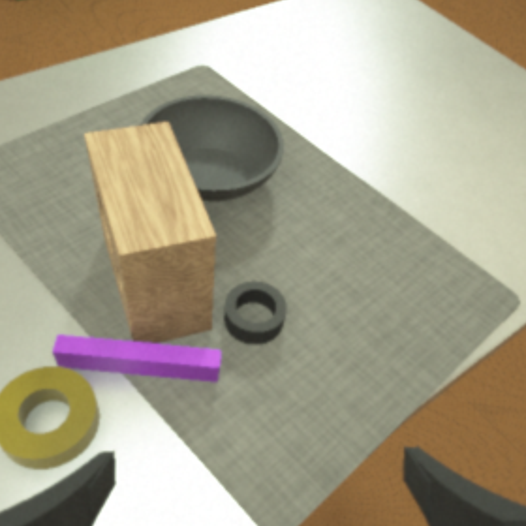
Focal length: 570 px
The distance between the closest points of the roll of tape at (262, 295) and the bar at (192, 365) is 2.6cm.
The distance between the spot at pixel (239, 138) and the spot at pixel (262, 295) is 19.4cm.
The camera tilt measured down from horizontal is 50°.
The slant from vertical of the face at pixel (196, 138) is 49°.
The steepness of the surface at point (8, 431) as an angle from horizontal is 1°.
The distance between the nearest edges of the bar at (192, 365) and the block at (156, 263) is 0.7cm.
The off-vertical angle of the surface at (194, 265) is 0°.
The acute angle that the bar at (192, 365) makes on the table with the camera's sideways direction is 3°.
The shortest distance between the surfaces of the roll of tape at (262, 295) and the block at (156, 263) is 1.1cm.
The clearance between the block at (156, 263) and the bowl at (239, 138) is 1.1cm.
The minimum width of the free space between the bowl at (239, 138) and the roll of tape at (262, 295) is 8.5cm.
